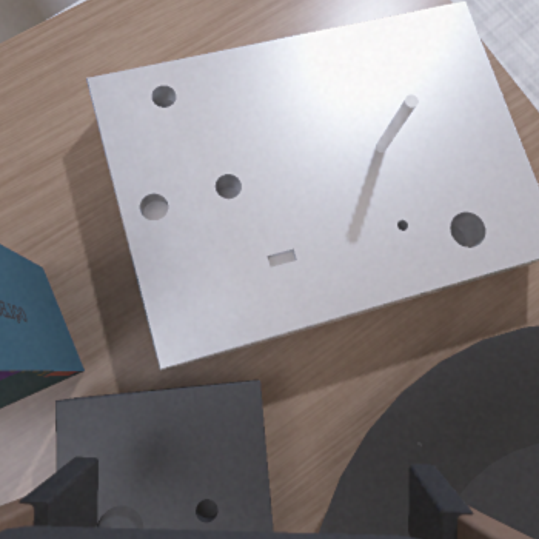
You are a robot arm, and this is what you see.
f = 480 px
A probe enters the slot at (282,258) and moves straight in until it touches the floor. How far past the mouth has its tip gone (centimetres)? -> 0.4 cm
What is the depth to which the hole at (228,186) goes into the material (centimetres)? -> 1.4 cm
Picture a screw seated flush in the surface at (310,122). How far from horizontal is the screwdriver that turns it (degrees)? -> 90°
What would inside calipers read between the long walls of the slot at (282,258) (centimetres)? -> 0.5 cm
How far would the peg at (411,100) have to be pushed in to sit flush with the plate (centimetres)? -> 3.4 cm
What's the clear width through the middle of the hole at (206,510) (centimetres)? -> 0.8 cm
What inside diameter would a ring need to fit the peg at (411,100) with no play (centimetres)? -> 0.5 cm
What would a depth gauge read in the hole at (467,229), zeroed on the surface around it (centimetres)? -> 1.7 cm
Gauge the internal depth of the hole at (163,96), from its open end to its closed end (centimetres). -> 1.1 cm
